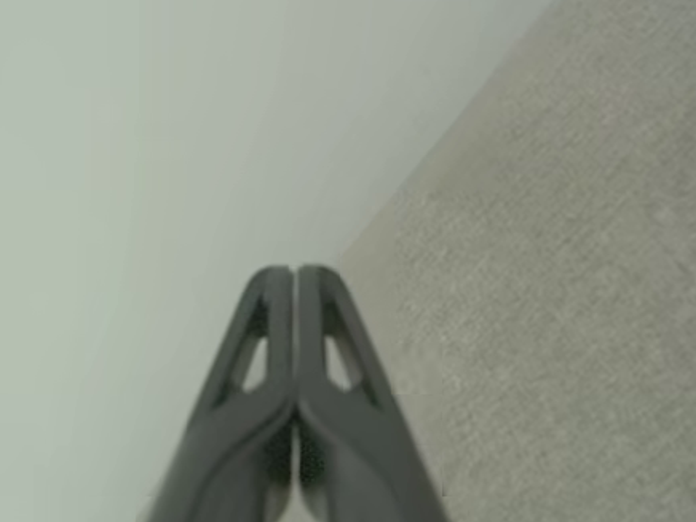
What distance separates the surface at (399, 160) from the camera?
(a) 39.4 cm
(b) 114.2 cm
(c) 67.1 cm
c
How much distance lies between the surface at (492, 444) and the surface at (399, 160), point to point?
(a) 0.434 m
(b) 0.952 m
a
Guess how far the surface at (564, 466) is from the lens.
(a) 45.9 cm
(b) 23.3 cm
b
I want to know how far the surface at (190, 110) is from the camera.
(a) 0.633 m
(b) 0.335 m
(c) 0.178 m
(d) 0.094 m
a
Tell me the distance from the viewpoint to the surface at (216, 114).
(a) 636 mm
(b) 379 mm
a
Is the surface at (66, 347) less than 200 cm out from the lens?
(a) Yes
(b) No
a
